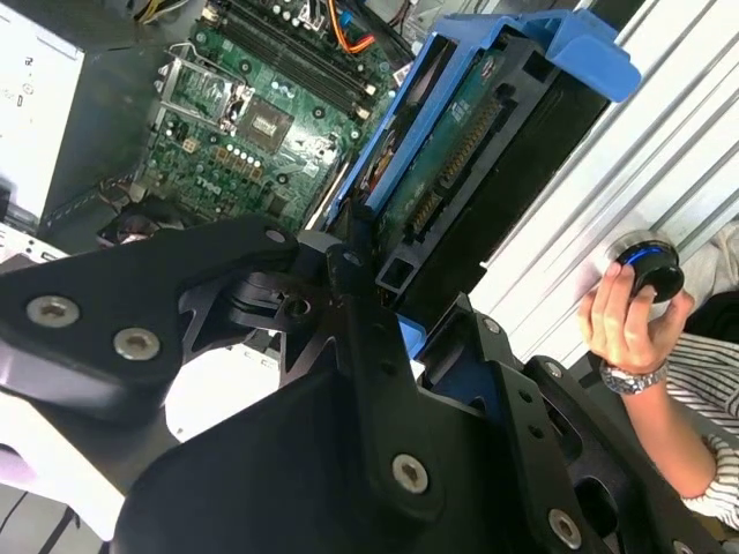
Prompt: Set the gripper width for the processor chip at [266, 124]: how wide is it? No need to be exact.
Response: 4 centimeters

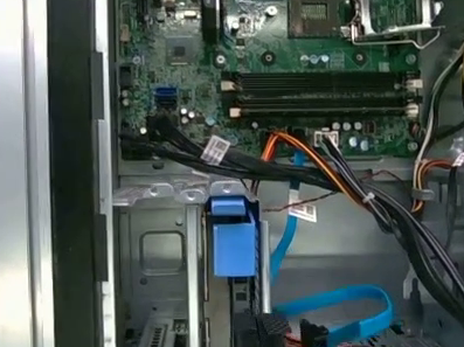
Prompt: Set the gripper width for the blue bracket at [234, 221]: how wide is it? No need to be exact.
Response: 2 centimeters

